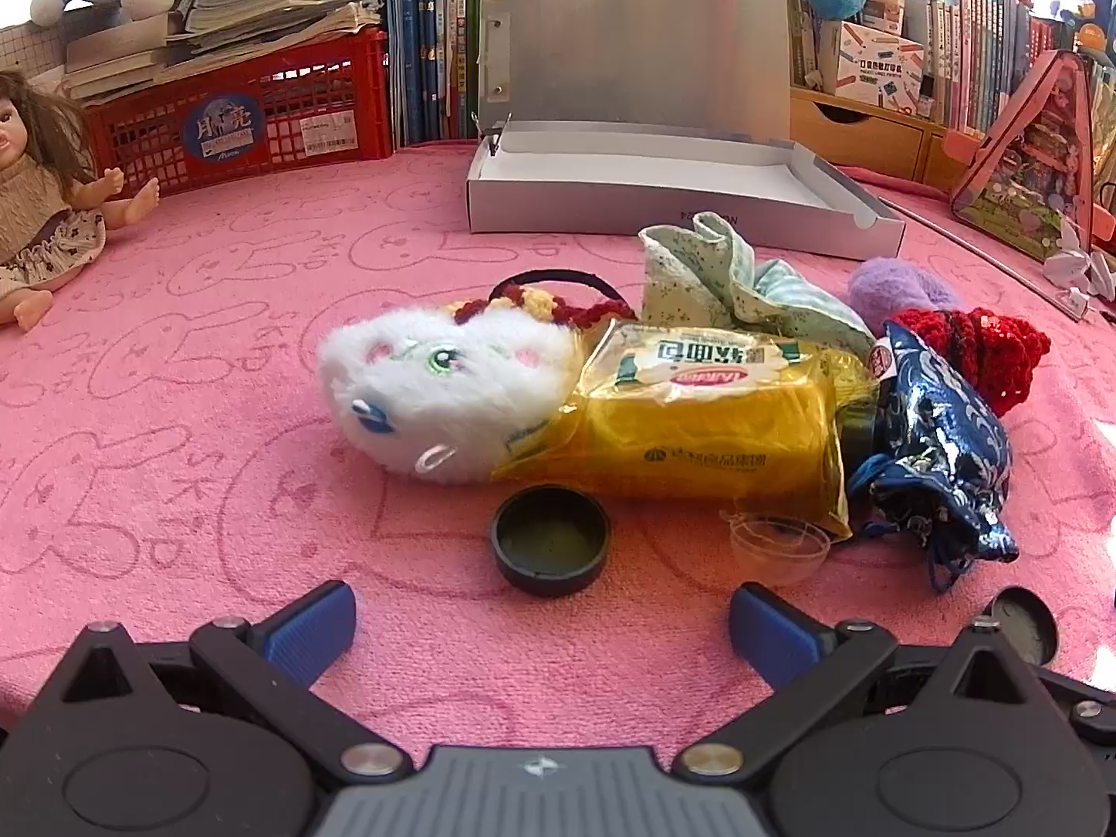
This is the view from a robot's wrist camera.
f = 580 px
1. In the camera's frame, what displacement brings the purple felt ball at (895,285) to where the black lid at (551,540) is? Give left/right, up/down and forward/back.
17.2 centimeters left, 10.8 centimeters down, 7.5 centimeters back.
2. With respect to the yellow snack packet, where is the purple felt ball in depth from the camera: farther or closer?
Farther.
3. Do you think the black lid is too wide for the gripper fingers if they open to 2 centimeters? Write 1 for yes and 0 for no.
1
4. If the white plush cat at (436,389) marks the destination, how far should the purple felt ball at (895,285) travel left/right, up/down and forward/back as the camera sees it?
20.5 centimeters left, 6.5 centimeters down, 7.5 centimeters back.
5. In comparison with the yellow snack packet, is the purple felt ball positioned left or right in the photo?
Right.
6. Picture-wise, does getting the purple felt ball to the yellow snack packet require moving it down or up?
Down.
